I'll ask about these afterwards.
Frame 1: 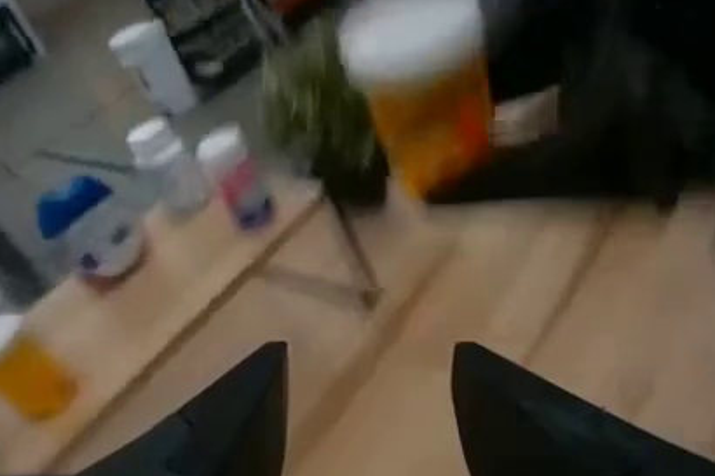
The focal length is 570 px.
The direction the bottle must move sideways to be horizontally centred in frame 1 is right.
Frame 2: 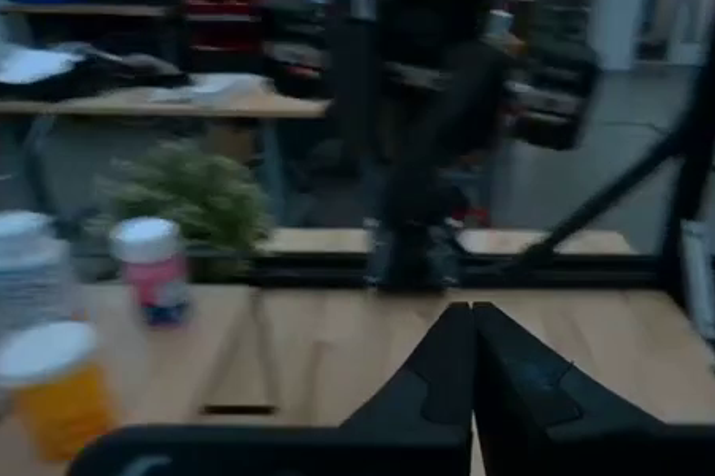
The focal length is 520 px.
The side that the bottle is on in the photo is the left.
